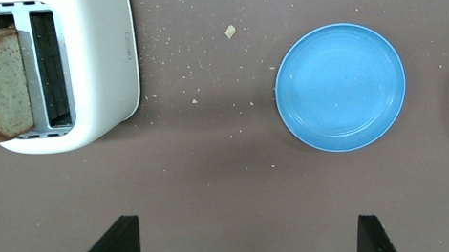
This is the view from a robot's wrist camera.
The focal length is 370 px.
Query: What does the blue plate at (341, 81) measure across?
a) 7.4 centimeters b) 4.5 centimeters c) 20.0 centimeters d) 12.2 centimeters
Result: c) 20.0 centimeters
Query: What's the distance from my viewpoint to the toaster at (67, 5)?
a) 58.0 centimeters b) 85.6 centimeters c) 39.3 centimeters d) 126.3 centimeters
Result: c) 39.3 centimeters
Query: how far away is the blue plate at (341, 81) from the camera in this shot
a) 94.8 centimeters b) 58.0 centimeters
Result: b) 58.0 centimeters
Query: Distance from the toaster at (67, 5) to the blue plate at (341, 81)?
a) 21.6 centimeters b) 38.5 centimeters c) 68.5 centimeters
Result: b) 38.5 centimeters
